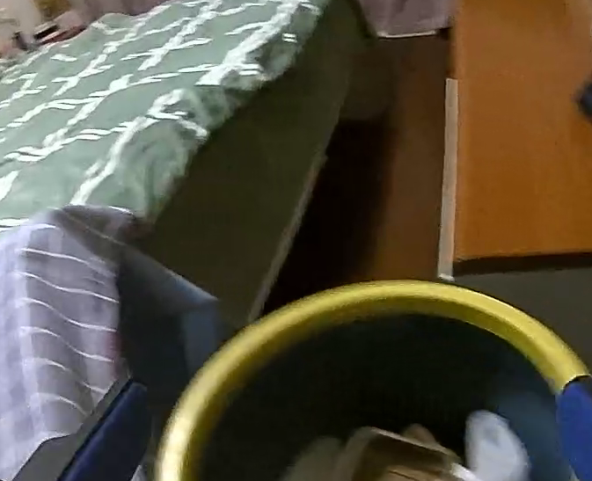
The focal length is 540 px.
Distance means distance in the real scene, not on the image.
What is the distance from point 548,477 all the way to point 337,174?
1649 mm

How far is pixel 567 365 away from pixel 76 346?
0.292 m

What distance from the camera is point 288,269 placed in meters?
1.554

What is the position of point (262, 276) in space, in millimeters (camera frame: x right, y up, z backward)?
(-70, -75, -1127)

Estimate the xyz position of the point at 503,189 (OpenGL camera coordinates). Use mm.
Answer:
(235, 59, -583)

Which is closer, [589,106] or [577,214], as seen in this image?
[577,214]

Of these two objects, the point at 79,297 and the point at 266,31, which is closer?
the point at 79,297

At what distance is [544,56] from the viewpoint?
832mm

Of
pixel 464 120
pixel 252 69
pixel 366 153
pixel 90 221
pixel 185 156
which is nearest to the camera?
pixel 90 221

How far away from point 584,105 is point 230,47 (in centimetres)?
88.0

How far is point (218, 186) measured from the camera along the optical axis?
1010 mm

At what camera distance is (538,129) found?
65.8 cm

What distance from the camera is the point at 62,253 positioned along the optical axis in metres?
0.378

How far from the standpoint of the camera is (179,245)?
0.885 meters

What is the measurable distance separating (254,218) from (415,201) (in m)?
0.690

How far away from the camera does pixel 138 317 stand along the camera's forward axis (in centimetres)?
47.8

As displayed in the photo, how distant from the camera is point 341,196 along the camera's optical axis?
5.782 feet
